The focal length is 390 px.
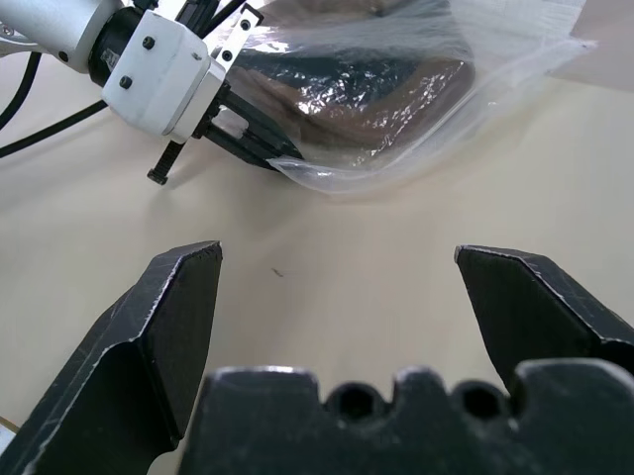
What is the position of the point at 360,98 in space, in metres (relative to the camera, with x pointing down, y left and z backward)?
(-0.096, -0.034, -0.270)

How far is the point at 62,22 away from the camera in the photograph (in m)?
0.196

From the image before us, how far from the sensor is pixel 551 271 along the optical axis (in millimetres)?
72

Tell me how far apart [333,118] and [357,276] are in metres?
0.114

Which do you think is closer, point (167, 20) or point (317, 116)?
point (167, 20)

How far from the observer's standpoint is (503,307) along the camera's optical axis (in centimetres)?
8.2

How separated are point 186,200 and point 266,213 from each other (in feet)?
0.173

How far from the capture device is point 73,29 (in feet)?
0.649

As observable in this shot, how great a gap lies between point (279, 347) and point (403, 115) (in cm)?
17.9

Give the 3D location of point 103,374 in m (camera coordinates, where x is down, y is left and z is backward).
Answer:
(0.020, 0.030, -0.055)

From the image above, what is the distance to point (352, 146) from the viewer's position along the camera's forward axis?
0.874ft

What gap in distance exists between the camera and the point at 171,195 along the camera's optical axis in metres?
0.248

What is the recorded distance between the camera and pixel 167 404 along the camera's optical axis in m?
0.063

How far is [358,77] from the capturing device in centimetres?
27.5

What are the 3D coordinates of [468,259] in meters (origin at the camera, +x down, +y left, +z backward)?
(0.006, -0.040, -0.099)

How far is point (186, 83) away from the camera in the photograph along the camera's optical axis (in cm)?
18.6

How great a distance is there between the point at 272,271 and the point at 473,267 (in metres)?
0.133

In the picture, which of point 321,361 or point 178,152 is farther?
point 178,152

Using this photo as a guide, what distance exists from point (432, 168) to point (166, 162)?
0.561 ft

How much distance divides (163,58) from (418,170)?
6.35 inches
